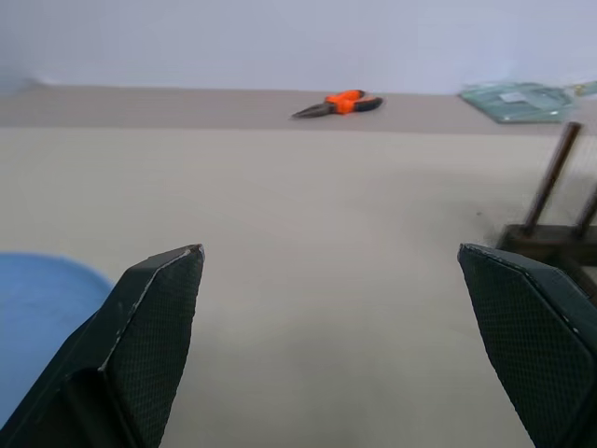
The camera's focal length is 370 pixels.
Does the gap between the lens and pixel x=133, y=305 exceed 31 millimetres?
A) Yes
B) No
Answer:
A)
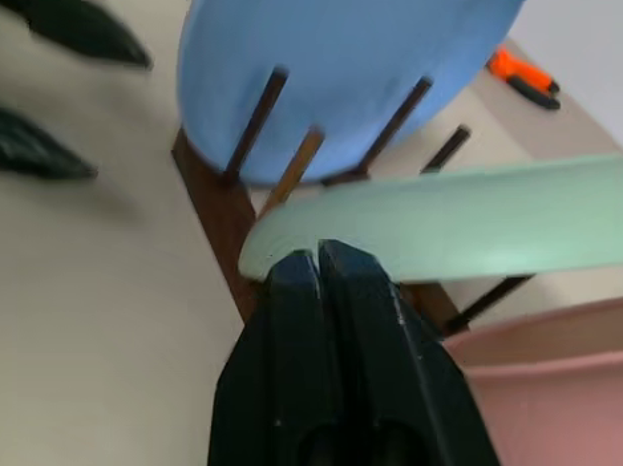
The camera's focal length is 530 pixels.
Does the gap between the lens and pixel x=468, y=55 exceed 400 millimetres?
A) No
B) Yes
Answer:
A)
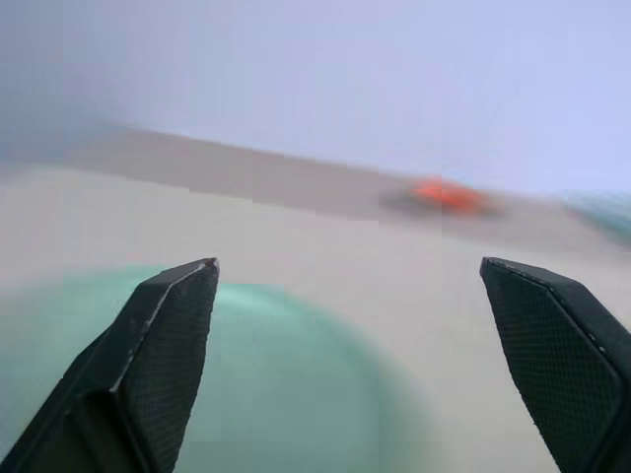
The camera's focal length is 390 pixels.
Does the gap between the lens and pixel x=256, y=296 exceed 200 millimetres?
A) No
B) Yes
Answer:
B)
